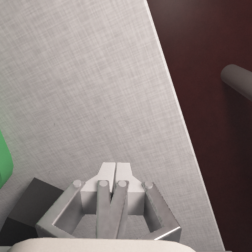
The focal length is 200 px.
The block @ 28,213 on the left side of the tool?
yes

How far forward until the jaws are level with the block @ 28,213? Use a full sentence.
Ignoring sideways offset, the block @ 28,213 is ahead of the fingertips along the gripper's axis by 2 centimeters.

